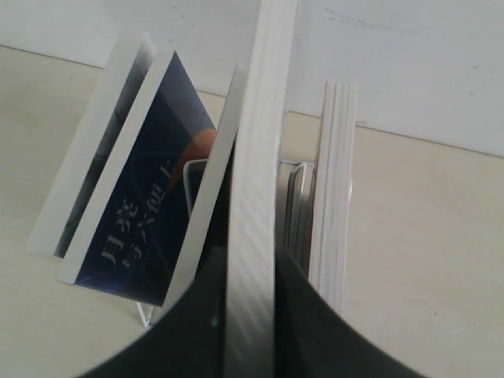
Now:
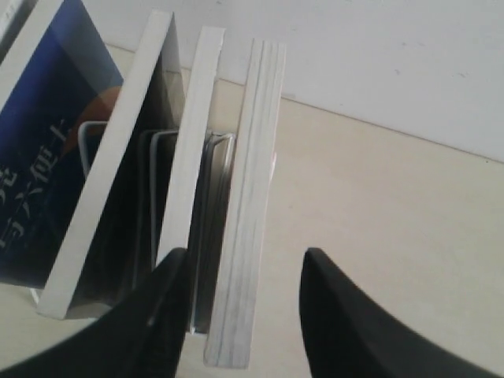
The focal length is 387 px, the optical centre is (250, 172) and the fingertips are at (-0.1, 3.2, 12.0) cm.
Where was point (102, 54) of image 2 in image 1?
[196, 103]
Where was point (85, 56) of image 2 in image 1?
[184, 107]
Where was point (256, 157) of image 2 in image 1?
[334, 185]
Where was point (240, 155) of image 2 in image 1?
[320, 185]
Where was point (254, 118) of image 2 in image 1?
[332, 150]
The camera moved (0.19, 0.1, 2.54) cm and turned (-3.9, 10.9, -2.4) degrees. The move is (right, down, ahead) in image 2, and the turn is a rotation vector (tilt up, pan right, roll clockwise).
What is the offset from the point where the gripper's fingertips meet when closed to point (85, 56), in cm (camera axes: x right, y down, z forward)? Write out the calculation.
Match in image 1: (184, 107)
Lens distortion: small, but there's too little parallax to triangulate reliably
Estimated depth ≈ 22.0 cm
Right of the camera = (x - centre x) * depth / focal length = (85 - 250) * 22.0 / 387 = -9.4 cm
Down from the camera = (y - centre y) * depth / focal length = (56 - 172) * 22.0 / 387 = -6.6 cm
From the fingertips = (right, down, depth) - fingertips = (-9.4, -6.6, 22.0) - (-0.1, 3.2, 12.0) = (-9.3, -9.8, 10.0) cm
If I closed now, would that point be between the fingertips? no
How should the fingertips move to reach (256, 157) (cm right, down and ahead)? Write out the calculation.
Match in image 1: (334, 185)
Lens distortion: small
Without the rotation = (334, 185) rotated by (3.9, -10.9, 2.4) degrees = (259, 160)
Disparity in x = 259 - 256 = 3 px, too small to triangulate
Estimated depth ≈ 16.5 cm
Right of the camera = (x - centre x) * depth / focal length = (256 - 250) * 16.5 / 387 = 0.3 cm
Down from the camera = (y - centre y) * depth / focal length = (157 - 172) * 16.5 / 387 = -0.6 cm
From the fingertips = (right, down, depth) - fingertips = (0.3, -0.6, 16.5) - (-0.1, 3.2, 12.0) = (0.4, -3.8, 4.5) cm
If I closed now, would that point be between the fingertips? no
